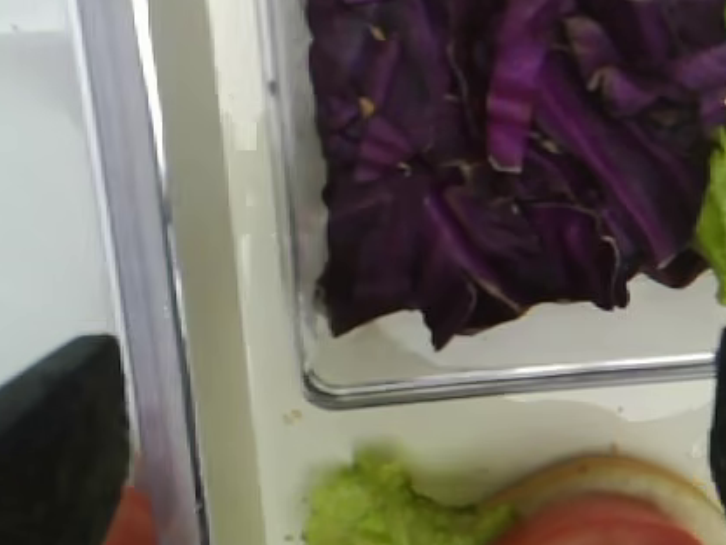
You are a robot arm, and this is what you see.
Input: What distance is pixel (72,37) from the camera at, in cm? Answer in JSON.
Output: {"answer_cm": 20.6}
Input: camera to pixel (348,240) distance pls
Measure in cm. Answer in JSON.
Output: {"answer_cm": 19.6}
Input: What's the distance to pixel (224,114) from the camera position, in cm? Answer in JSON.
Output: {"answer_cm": 20.8}
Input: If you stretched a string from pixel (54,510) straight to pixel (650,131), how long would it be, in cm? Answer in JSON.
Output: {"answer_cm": 14.4}
